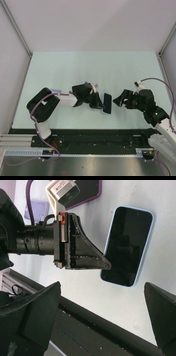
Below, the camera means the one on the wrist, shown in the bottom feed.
The lateral shift required before the jaws line up with the phone at (128, 246) is 51 millimetres to the right.
The axial distance from the jaws to the phone at (128, 246) is 135 millimetres.
